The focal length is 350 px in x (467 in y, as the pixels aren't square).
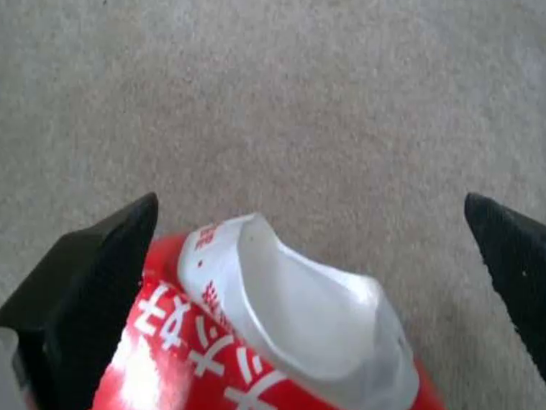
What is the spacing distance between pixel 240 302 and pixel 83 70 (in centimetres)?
16.6

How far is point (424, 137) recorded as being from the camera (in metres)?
0.226

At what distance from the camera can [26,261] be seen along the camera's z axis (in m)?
0.169

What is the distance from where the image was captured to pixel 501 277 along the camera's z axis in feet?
0.332

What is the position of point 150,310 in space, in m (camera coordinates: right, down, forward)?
(-0.050, 0.032, 0.146)

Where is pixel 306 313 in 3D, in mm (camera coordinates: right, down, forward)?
(11, 25, 113)

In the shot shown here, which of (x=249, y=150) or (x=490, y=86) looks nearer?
(x=249, y=150)

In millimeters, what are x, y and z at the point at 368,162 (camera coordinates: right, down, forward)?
(58, -20, 214)

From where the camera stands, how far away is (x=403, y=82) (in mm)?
240

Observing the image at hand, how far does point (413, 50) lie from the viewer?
9.96 inches

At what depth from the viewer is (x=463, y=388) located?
0.575ft

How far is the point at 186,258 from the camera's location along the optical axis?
127 mm

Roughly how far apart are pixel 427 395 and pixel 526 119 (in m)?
0.199

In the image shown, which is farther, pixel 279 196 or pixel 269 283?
pixel 279 196

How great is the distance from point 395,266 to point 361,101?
0.084 meters

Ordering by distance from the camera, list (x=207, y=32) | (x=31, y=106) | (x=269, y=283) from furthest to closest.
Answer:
1. (x=207, y=32)
2. (x=31, y=106)
3. (x=269, y=283)

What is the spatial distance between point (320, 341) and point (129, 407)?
0.250ft

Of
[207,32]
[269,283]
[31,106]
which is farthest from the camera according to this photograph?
[207,32]

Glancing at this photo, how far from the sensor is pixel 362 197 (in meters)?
0.205

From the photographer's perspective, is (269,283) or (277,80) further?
(277,80)

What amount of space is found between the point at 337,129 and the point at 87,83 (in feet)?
0.489

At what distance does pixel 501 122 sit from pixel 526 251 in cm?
18.1

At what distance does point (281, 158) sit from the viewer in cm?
20.6
